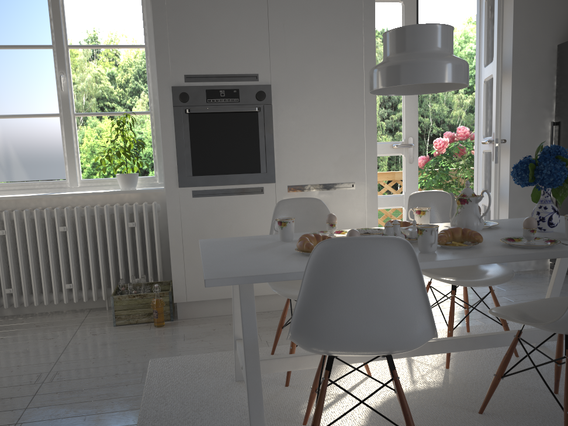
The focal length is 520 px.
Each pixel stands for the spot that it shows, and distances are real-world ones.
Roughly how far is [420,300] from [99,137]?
1106cm

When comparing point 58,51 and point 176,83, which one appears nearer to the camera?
point 176,83

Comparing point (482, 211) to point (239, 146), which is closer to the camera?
point (239, 146)

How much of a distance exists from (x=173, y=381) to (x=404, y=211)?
2.67 m

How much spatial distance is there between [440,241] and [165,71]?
2.03 meters

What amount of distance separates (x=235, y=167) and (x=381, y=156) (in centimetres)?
1052

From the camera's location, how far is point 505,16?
13.6 feet

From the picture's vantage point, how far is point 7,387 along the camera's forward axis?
2.39 m

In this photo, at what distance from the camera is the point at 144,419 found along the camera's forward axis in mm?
2026

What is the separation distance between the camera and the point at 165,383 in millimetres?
2350

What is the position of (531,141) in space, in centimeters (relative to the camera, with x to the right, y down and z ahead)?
(199, -58, 419)

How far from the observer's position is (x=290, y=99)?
3.29 metres

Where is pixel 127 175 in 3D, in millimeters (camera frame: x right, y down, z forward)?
(-1082, -257, 3585)

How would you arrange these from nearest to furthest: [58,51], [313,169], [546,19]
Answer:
[313,169] < [58,51] < [546,19]

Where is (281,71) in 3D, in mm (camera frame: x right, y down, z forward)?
(-16, -883, 3268)

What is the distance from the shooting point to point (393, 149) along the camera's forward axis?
14.2 ft

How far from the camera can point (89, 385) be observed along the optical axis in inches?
93.6

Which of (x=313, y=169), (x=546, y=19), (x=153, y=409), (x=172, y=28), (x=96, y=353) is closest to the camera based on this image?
(x=153, y=409)

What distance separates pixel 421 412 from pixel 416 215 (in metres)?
0.86

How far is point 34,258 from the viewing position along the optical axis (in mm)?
3486

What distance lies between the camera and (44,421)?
81.1 inches

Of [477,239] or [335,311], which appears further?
[477,239]

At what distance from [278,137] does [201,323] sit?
1.27 meters
